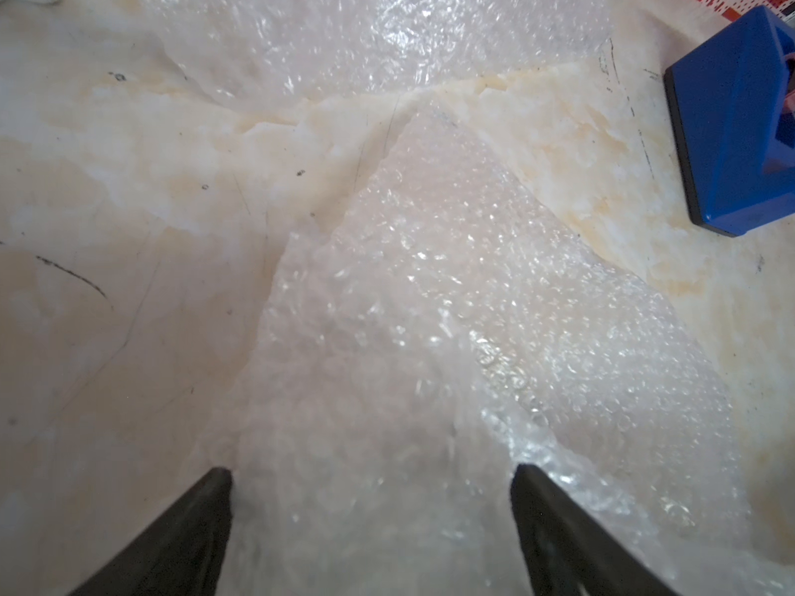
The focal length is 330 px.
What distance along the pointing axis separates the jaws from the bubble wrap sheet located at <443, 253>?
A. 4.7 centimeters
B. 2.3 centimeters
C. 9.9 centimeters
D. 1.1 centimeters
C

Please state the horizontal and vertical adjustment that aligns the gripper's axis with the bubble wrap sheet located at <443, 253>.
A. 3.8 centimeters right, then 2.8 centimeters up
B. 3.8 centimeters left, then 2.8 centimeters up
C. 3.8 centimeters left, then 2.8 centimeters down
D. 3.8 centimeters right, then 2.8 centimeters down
A

